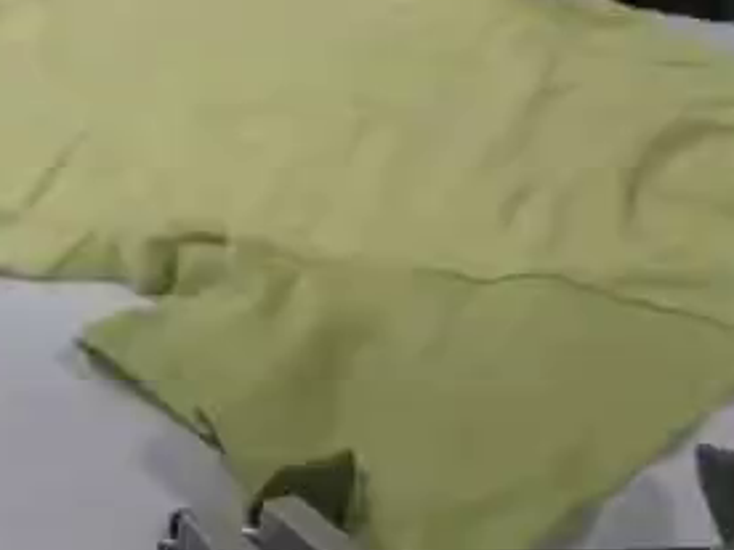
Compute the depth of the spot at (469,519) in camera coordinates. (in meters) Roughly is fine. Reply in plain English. The distance between the lens and the spot at (469,519) is 0.22 m.
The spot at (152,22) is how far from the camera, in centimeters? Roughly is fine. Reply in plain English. The spot at (152,22) appears at a camera distance of 58 cm.
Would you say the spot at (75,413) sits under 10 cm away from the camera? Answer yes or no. no
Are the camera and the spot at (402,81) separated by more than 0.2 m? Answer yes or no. yes
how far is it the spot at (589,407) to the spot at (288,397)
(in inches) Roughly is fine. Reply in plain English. Measured in 3D, the distance from the spot at (589,407) to the spot at (288,397) is 3 in.
